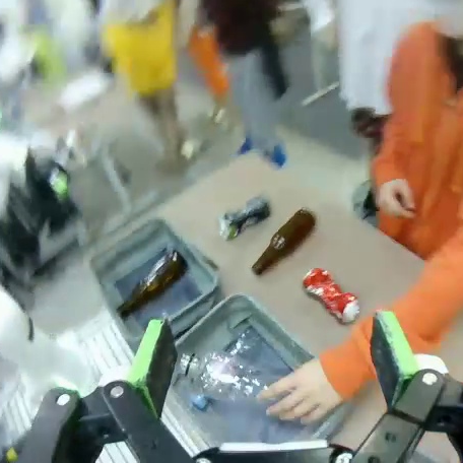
Teleop here, how wide is the crushed red can @ x=332, y=294 so I can set the jaws? Report lengths in m. Just the number. 0.047
Quick one: depth of the crushed red can @ x=332, y=294? Report lengths in m. Just the number. 0.695
What depth does the camera see the dark black-and-silver can @ x=245, y=216 at? Report lengths in m. Just the number. 0.887
